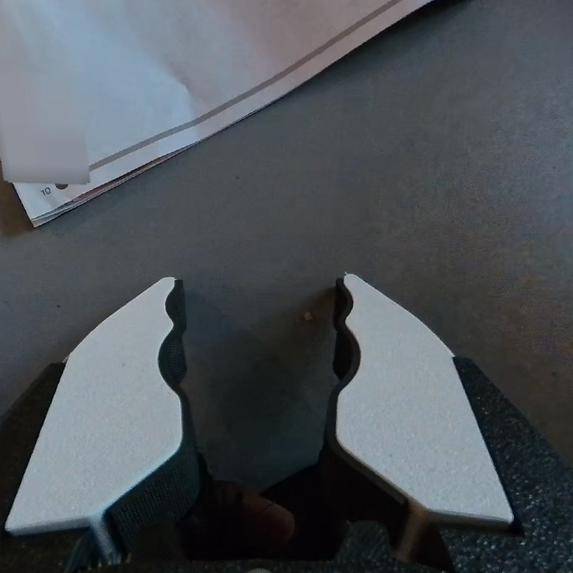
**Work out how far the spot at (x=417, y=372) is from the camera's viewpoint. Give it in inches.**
The spot at (x=417, y=372) sits about 3in away.

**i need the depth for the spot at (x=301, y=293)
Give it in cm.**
15cm from the camera.

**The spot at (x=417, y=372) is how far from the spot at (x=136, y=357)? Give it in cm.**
My estimate is 6cm.

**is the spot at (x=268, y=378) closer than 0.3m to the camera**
Yes

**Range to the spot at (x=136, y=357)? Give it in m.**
The depth is 0.09m.

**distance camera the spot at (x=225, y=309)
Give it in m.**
Maybe 0.14m.

